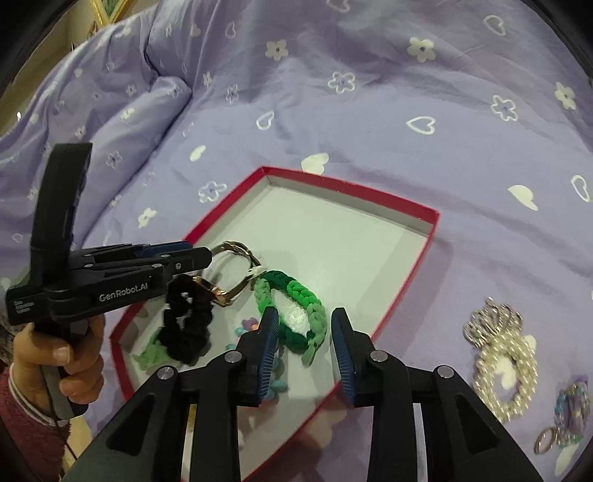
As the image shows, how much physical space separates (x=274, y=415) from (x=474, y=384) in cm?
13.5

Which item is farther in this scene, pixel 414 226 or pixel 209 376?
pixel 414 226

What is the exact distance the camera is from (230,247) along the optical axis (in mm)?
221

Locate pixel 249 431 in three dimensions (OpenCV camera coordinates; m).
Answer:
(-0.036, 0.123, 0.121)

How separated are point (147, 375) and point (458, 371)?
26.5 centimetres

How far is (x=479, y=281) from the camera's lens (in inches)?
5.15

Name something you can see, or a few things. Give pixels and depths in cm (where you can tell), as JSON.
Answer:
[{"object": "metal-band watch", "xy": [237, 252]}, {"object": "purple flowered bedspread", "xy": [370, 111], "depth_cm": 24.7}, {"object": "black scrunchie", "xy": [189, 326], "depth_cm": 16.7}, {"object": "green braided bracelet", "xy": [298, 297]}, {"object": "red box", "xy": [407, 274]}, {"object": "silver crown charm", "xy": [504, 356]}]

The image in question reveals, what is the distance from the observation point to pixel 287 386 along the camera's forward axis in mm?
136

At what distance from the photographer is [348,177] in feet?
0.757

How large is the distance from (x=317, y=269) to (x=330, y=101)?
254 mm

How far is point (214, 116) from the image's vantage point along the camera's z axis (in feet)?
1.283

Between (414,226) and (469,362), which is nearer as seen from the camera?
(469,362)

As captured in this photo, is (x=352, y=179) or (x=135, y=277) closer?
(x=135, y=277)

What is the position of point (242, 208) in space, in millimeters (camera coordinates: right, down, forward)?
(-70, -54, 261)

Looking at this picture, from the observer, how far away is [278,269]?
19.7 centimetres

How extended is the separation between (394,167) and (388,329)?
0.519 feet

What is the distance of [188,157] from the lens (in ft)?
1.208

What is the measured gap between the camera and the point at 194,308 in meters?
0.183
